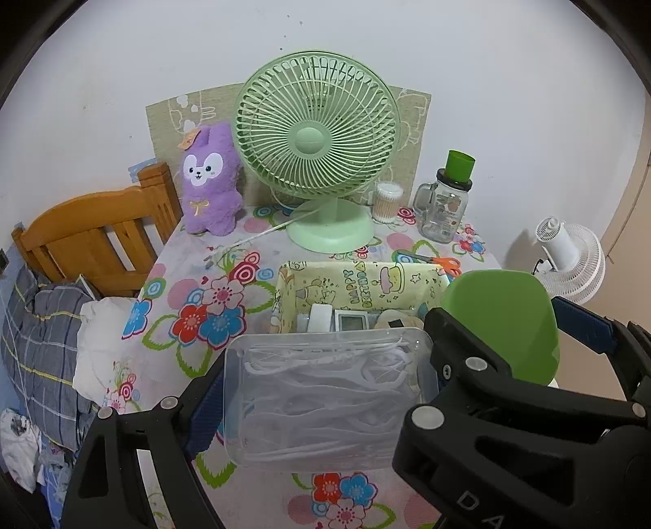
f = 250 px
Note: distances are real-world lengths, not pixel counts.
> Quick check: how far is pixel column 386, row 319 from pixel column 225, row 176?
37 centimetres
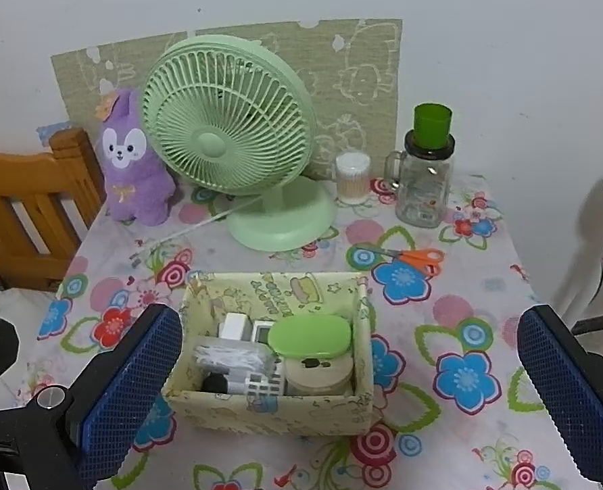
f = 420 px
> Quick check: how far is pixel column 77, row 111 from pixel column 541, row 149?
87 centimetres
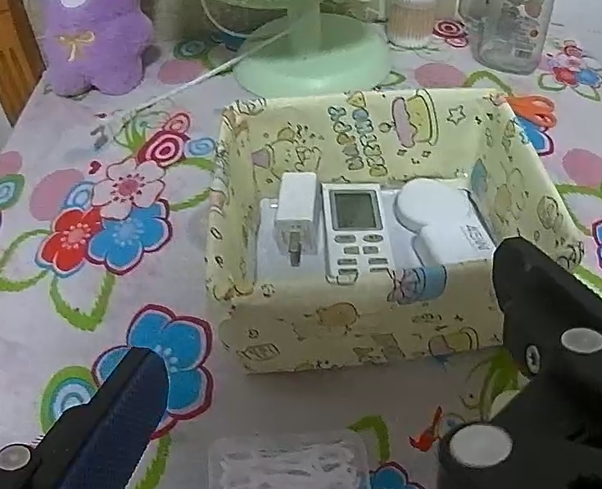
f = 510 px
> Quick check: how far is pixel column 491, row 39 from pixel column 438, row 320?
37 centimetres
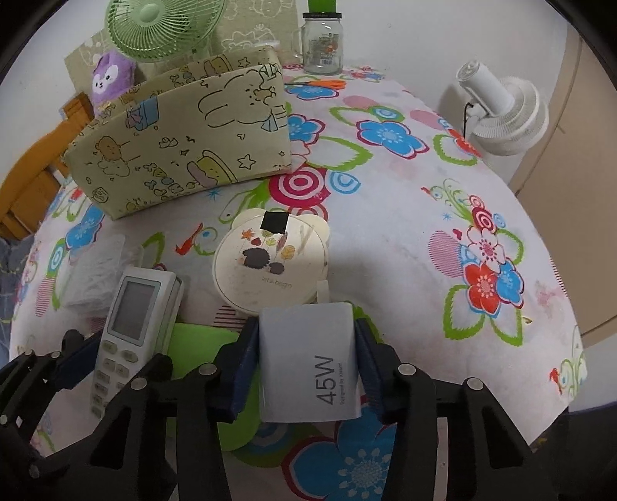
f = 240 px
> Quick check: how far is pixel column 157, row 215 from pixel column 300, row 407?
19 centimetres
